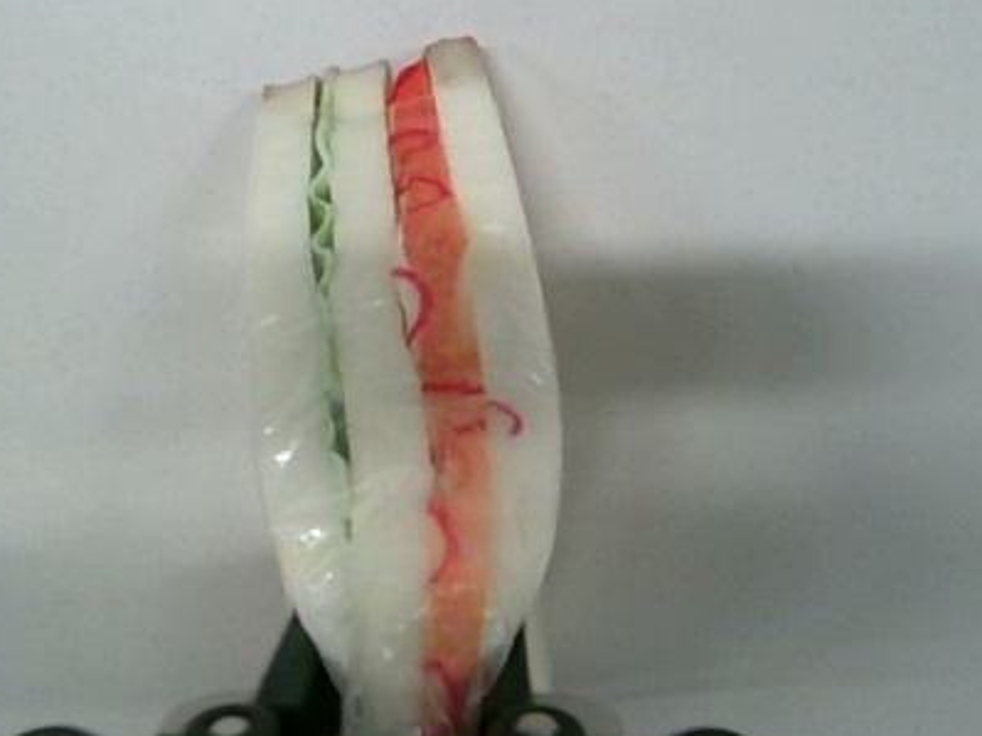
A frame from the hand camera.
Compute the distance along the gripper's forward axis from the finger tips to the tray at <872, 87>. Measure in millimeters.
approximately 54 mm

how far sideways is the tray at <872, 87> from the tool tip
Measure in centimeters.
right by 9.5 cm

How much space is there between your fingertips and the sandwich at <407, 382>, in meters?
approximately 0.052 m

